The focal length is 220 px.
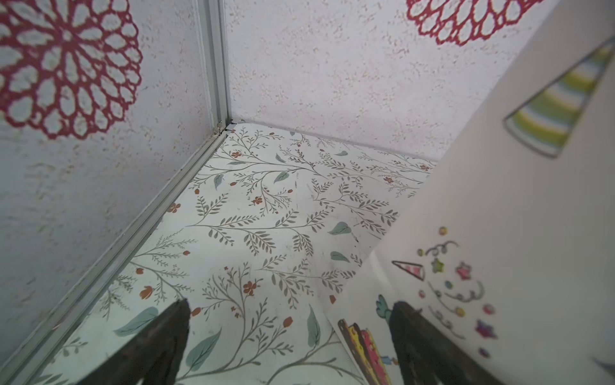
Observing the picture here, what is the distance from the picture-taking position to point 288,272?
0.23 metres

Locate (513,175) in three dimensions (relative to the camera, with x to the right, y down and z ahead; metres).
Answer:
(0.065, -0.004, 0.061)

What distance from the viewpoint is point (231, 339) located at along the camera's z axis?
0.18 metres

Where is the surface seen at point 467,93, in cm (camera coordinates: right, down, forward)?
(31.3, -16.0, 37.5)

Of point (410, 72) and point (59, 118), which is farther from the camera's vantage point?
point (410, 72)

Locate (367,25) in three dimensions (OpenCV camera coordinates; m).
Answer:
(0.127, -0.250, 0.346)

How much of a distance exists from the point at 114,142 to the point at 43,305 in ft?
0.57

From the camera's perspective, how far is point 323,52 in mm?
382

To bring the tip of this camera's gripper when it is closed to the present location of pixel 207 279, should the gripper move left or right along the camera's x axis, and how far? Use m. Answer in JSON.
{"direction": "left", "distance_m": 0.083}

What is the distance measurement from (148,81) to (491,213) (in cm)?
36.9

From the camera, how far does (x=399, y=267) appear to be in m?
0.11

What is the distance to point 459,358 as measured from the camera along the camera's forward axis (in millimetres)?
62

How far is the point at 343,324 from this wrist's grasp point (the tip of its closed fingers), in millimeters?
103

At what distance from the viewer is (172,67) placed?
1.082ft

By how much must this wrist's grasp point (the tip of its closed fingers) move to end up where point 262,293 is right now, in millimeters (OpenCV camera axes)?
(-26, 45, 119)

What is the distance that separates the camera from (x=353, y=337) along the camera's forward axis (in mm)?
162

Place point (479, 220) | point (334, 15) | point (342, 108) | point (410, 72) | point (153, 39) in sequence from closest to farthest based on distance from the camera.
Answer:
point (479, 220)
point (153, 39)
point (334, 15)
point (410, 72)
point (342, 108)

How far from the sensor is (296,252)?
0.25 meters

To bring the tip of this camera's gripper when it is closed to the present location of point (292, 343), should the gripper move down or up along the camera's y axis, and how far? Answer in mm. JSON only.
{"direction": "down", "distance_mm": 73}

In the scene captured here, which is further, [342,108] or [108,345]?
[342,108]

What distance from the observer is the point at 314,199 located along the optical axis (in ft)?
1.02

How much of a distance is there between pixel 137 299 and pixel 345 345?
191mm

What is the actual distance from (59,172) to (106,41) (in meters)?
0.14

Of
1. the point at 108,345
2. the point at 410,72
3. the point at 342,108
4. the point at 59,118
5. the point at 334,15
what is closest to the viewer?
the point at 108,345

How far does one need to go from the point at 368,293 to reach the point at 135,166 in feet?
1.05

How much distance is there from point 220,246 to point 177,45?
297 millimetres

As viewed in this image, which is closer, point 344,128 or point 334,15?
point 334,15
